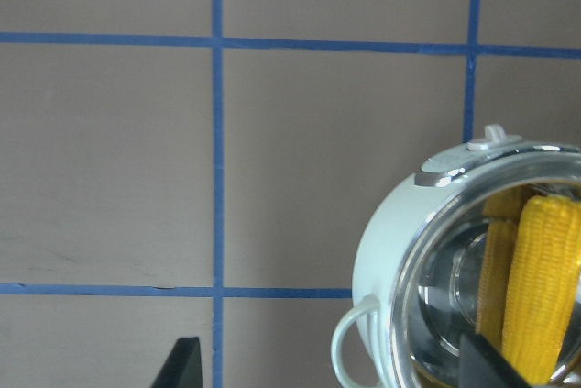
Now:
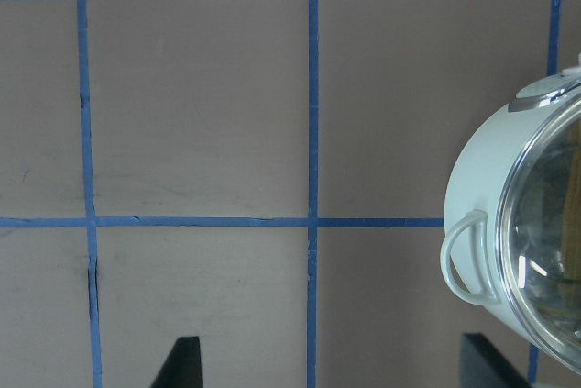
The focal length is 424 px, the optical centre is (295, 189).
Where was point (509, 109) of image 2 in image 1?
[415, 181]
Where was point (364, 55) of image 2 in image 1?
[273, 114]
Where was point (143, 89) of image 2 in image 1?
[32, 145]
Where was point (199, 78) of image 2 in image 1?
[94, 134]
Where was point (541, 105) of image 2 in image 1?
[440, 185]
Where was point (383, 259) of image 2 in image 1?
[294, 331]
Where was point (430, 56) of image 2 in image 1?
[342, 117]
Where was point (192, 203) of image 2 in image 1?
[85, 269]
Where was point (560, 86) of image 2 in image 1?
[461, 164]
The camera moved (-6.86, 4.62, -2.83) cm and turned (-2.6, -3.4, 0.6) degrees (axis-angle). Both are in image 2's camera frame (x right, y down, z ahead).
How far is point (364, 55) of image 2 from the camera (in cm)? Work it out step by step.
Match in image 1: (273, 114)
Lens distortion: small
Without the rotation = (273, 114) rotated by (2.6, 3.4, -0.6) degrees = (297, 94)
Shift in x = 297 - 364 = -67 px
Pixels from centre = 297 - 295 = 2 px
Depth = (focal length * move right - pixels from centre * move ahead) / shift = (424 * (-6.86) - 2 * (-2.83)) / (-67) = (-2908.64 - (-5.66)) / (-67) = -2902.98 / (-67) = 43.3 cm
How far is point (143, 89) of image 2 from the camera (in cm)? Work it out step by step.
Match in image 1: (32, 145)
Lens distortion: small
Without the rotation = (32, 145) rotated by (2.6, 3.4, -0.6) degrees = (64, 130)
Shift in x = 64 - 143 = -79 px
Pixels from centre = 64 - 295 = -231 px
Depth = (focal length * move right - pixels from centre * move ahead) / shift = (424 * (-6.86) - (-231) * (-2.83)) / (-79) = (-2908.64 - 653.73) / (-79) = -3562.37 / (-79) = 45.1 cm
